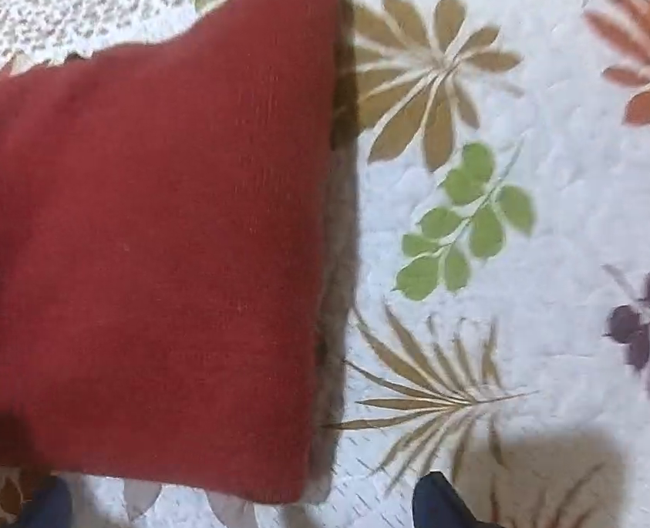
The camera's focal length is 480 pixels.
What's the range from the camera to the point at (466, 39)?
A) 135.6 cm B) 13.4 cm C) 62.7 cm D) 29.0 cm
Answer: D
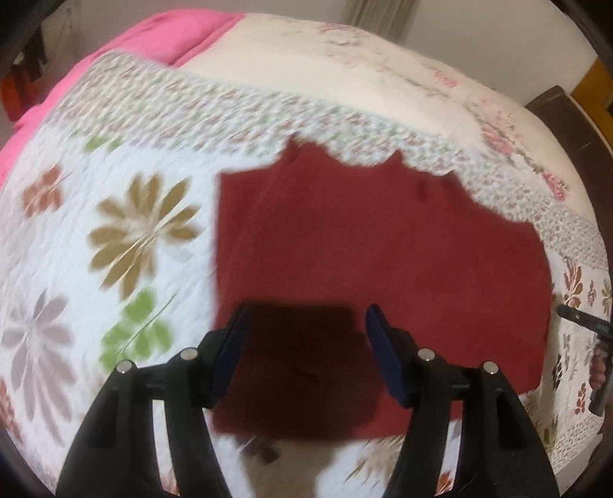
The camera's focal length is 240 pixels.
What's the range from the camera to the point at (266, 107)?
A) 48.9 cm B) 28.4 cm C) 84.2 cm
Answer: B
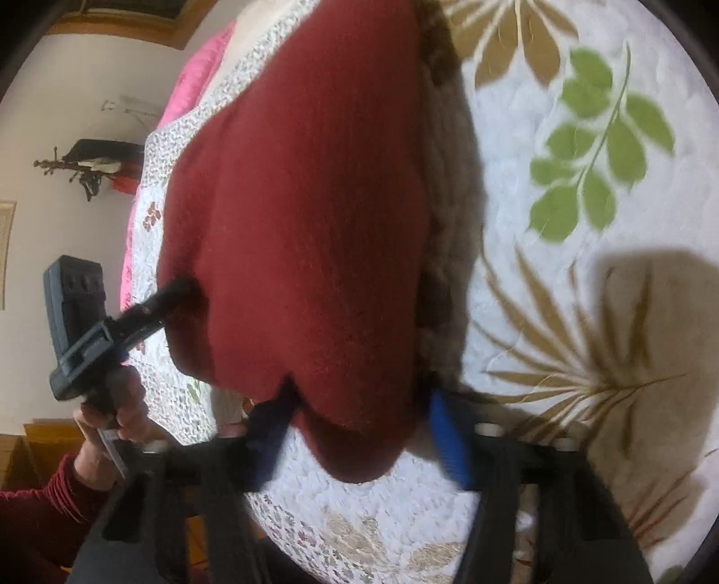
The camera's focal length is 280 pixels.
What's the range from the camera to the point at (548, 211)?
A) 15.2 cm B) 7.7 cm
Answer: B
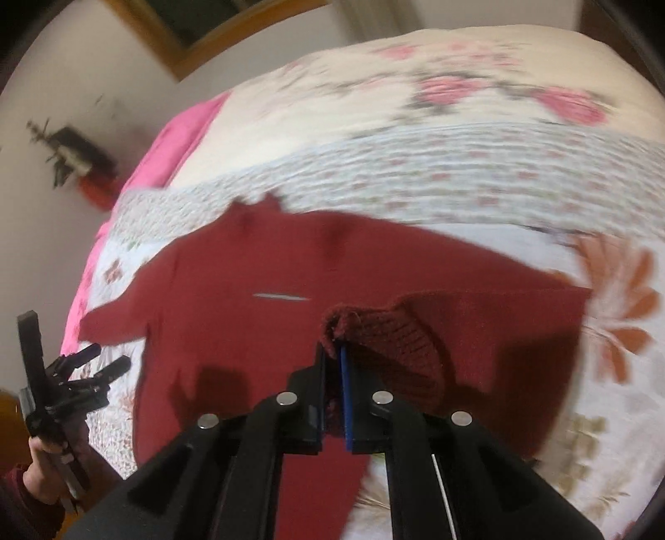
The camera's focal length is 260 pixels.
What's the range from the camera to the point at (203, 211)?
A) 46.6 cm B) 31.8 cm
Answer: A
